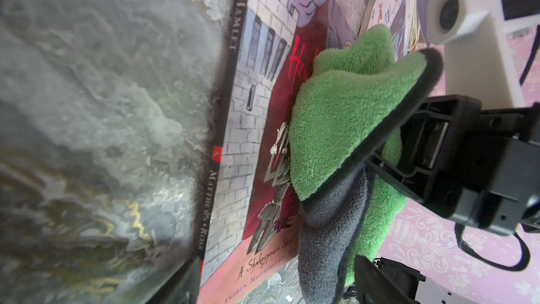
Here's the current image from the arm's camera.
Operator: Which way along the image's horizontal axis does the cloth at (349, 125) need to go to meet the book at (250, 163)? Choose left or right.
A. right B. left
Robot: B. left
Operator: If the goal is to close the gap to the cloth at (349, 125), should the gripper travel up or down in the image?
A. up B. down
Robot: A. up
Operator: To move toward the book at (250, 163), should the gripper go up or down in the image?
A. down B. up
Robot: B. up
